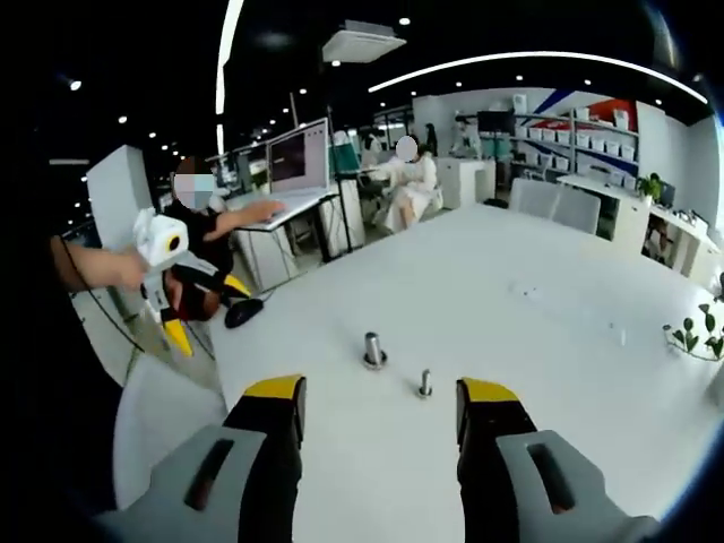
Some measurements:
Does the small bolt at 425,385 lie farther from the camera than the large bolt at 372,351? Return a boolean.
False
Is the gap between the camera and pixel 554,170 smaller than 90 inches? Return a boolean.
False
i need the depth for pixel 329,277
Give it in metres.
It's 0.615 metres away.
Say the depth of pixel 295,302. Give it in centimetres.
About 53.6 centimetres.
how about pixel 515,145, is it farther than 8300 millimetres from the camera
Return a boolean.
False
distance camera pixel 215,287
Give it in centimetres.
31.1 centimetres, roughly.
